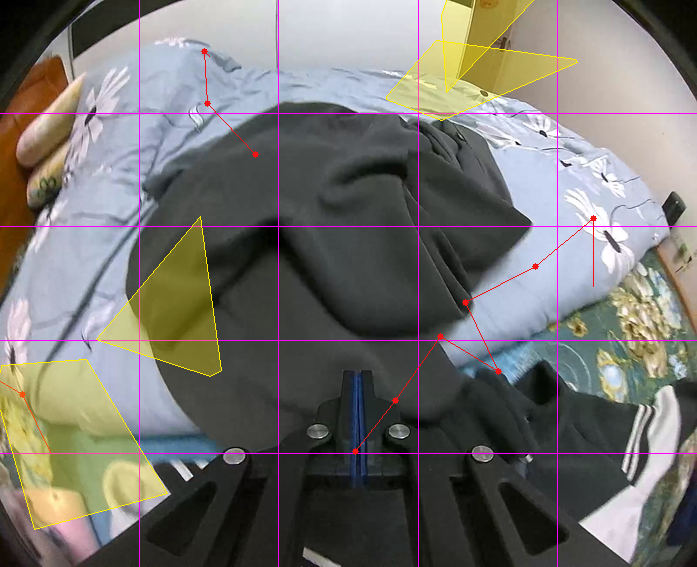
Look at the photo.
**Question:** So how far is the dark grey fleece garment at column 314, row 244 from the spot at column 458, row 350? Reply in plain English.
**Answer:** They're about 14.6 centimetres apart.

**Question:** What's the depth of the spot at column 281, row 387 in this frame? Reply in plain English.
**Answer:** Approximately 15.0 centimetres.

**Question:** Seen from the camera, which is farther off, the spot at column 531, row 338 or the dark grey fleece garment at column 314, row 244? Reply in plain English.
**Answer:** The spot at column 531, row 338 sits farther back.

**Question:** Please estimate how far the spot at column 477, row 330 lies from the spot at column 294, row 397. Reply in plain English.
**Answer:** Close to 16.1 centimetres.

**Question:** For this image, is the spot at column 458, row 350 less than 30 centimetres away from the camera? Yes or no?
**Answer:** yes

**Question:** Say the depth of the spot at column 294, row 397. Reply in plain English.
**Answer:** Its depth is about 14.8 centimetres.

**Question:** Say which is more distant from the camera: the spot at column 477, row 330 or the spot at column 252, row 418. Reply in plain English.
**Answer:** The spot at column 477, row 330 is the farther one.

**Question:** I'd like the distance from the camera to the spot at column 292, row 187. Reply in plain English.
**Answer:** Around 16.6 centimetres.

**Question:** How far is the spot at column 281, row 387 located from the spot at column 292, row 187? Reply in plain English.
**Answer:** 12.9 centimetres

